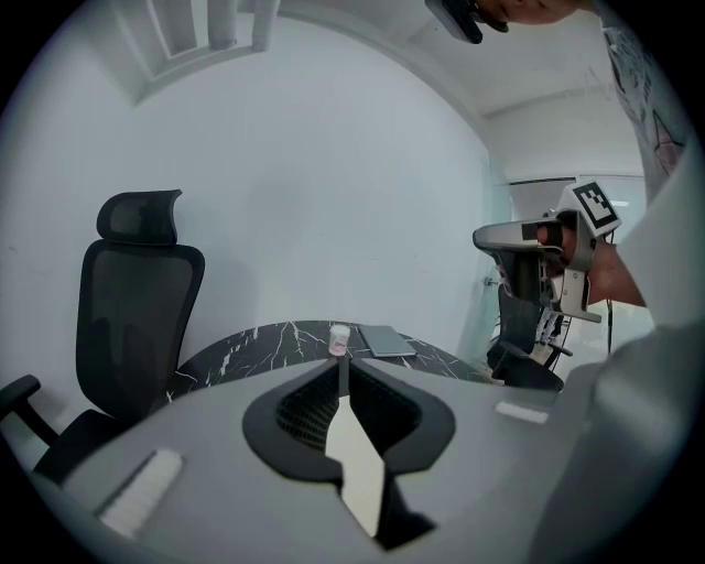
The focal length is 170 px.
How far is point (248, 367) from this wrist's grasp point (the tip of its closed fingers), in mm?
368

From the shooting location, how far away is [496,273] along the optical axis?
123.2 centimetres

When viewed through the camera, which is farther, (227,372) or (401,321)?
(401,321)

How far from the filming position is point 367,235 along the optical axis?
2.545 ft

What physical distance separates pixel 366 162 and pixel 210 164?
0.67 metres

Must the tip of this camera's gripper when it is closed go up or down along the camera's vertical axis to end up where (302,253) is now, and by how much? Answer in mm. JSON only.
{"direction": "up", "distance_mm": 156}

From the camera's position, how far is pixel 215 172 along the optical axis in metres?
0.45

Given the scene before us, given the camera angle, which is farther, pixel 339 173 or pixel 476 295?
pixel 476 295

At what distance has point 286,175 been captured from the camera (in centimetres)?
57.2

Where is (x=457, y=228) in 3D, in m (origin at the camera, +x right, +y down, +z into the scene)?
(0.829, -0.385, 1.097)

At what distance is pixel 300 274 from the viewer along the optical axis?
2.186 feet

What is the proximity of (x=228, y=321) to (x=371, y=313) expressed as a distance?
661mm

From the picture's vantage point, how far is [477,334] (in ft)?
4.77

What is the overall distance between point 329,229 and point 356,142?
46.3cm

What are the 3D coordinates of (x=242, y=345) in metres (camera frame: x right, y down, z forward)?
(-0.308, 0.194, 0.416)

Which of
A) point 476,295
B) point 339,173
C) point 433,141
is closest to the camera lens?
point 339,173

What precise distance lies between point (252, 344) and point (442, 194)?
4.342ft

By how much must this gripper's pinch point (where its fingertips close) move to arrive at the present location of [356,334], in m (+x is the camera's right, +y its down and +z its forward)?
(0.023, 0.166, 0.525)

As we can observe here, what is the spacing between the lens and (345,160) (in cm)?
66.0

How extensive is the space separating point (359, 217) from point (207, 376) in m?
0.78

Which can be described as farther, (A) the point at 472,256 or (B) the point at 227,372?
(A) the point at 472,256

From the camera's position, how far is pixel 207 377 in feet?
0.85

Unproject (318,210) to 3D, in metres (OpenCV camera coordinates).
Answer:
(-0.124, -0.285, 0.656)

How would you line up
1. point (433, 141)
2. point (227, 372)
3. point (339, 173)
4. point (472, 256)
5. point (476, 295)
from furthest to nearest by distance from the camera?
1. point (476, 295)
2. point (472, 256)
3. point (433, 141)
4. point (339, 173)
5. point (227, 372)

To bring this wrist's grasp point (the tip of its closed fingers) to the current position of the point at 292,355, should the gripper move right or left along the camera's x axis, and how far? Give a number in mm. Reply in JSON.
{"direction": "left", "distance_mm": 166}

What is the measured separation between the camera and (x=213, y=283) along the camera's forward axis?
1.701ft

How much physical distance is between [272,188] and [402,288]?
80.8 centimetres
